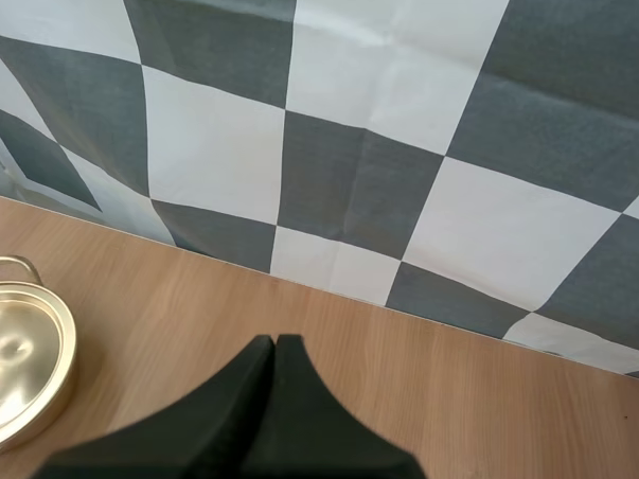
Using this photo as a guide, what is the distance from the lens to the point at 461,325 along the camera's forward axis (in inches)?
21.00

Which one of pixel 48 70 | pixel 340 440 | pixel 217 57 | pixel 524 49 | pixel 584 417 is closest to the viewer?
pixel 340 440

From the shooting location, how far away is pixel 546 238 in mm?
392

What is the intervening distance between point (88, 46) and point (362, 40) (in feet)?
0.91

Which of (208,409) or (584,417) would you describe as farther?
(584,417)

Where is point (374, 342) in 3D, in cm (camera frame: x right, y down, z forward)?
(6.9, 12.9, 51.4)

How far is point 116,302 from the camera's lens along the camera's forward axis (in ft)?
1.67

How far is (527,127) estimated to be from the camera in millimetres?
329

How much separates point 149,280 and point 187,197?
0.395ft

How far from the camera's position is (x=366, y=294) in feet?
1.78

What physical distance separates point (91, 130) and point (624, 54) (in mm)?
520

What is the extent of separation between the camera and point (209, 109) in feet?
1.37

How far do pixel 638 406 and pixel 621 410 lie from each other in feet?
0.08

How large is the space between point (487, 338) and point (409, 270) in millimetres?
148

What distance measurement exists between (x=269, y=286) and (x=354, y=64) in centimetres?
30.6

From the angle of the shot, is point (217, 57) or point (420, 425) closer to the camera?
point (217, 57)

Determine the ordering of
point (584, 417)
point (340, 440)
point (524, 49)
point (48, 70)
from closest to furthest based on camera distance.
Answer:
point (340, 440) < point (524, 49) < point (48, 70) < point (584, 417)

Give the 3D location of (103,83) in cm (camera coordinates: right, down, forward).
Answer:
(-22.8, -16.5, 43.3)

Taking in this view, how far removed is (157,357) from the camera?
1.562ft

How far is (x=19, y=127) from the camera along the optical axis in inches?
22.49

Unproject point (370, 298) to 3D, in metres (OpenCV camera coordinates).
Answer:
(0.068, 0.078, 0.545)

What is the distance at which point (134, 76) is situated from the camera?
41.8cm
